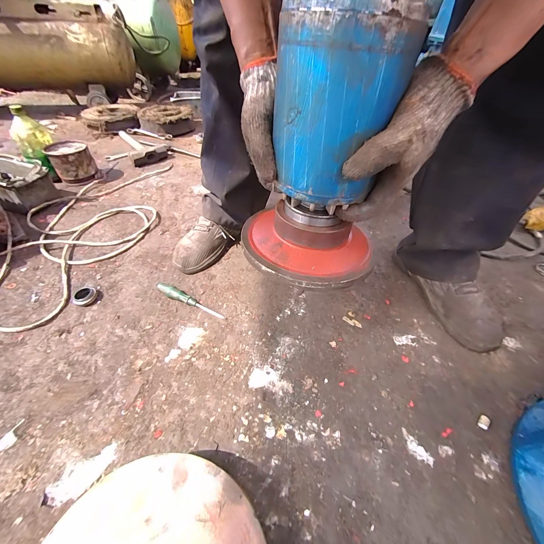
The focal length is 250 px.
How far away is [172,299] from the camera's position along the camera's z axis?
0.530 m

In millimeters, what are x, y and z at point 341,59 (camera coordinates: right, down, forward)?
(56, -173, 207)

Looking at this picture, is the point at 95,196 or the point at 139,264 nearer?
the point at 139,264

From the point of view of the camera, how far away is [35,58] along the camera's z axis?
1.016 metres

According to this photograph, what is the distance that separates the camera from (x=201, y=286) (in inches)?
21.95

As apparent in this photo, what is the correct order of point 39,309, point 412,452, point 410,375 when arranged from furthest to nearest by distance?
1. point 39,309
2. point 410,375
3. point 412,452

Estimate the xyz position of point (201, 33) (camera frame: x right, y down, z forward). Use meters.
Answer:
(-0.105, -0.354, 0.377)

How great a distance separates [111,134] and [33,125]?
0.408m

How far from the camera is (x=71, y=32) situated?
107.5 centimetres

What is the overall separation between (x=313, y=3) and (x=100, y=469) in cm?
54.7

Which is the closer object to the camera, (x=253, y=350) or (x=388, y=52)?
(x=388, y=52)

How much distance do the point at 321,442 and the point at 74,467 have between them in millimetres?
330

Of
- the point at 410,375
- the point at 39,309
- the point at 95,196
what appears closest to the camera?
the point at 410,375

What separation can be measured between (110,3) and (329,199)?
1.685m

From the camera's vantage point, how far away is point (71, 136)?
3.735 ft

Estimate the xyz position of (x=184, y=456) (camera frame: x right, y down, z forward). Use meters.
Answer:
(-0.103, 0.217, 0.299)

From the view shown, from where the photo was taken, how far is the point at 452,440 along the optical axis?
1.178ft

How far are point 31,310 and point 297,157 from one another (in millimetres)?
592

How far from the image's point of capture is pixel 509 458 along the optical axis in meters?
0.343

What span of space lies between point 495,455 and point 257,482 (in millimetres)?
327

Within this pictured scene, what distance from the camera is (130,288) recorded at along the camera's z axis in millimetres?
548

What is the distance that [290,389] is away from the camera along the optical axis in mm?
409

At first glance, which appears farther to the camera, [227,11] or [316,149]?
[227,11]
